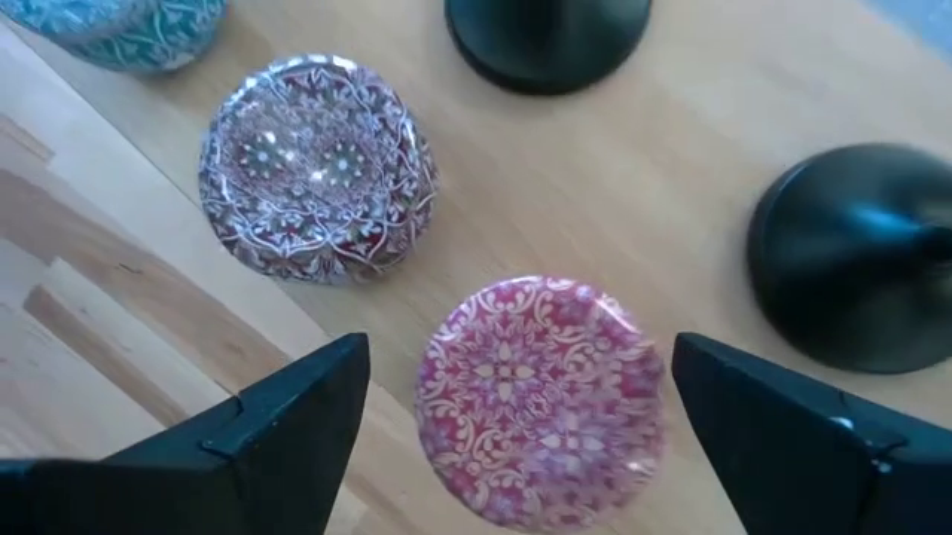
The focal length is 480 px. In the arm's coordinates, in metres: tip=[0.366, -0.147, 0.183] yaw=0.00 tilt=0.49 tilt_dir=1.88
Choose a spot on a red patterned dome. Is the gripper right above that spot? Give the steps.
Red patterned dome: pixel (539, 394)
Spot straight below the gripper: (533, 349)
Error right in the image ≈ 0.001 m
Error up in the image ≈ -0.011 m
Image right, in the arm's axes = (cos(yaw), sin(yaw)) = (cos(0.00), sin(0.00)) = (1.000, 0.000)
Image up, in the arm's axes = (-sin(yaw), cos(yaw)) = (0.000, 1.000)
Move = error right · image right + error up · image up = 0.001 · (1.000, 0.000) + (-0.011) · (0.000, 1.000) = (0.001, -0.011) m
Goal = tip + move = (0.366, -0.147) + (0.001, -0.011) = (0.367, -0.158) m
Distance to move = √(0.001² + (-0.011)²) = 0.011 m
Lined up (within 0.02 m)? 0.011 < 0.02, so yes
